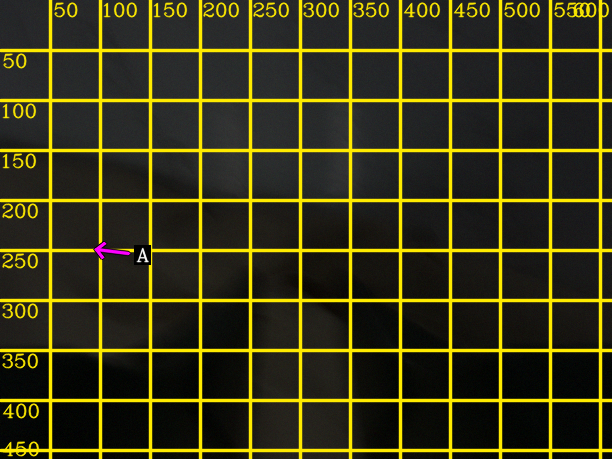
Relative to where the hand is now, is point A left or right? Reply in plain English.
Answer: With the gripper as reference, point A sits to the left.
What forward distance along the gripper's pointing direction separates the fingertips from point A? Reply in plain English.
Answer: Only counting the approach direction, point A is forward of the fingertip plane by 2.7 inches.
